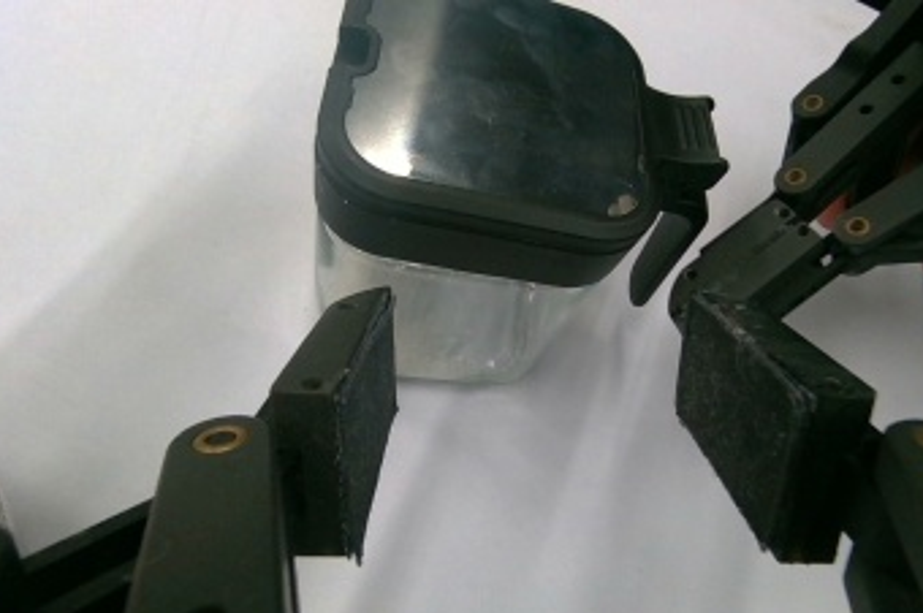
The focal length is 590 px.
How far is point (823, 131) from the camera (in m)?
0.150
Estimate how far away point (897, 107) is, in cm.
14.4
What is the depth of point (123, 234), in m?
0.187
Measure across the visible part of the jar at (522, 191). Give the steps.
Physical span ≈ 9.3 cm
Edges: (316, 191), (704, 191)
Apparent span = 704 - 316 = 388 px
